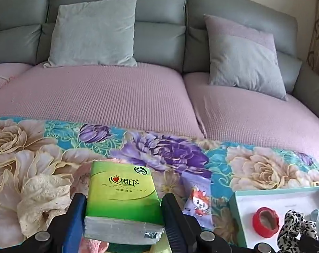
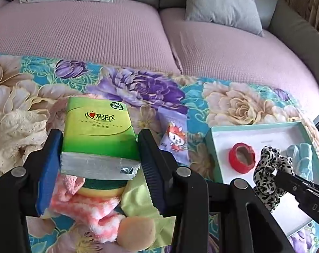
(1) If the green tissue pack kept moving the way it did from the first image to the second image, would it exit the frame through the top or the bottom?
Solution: the top
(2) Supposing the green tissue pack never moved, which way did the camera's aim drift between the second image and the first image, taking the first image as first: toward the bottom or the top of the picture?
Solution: the bottom
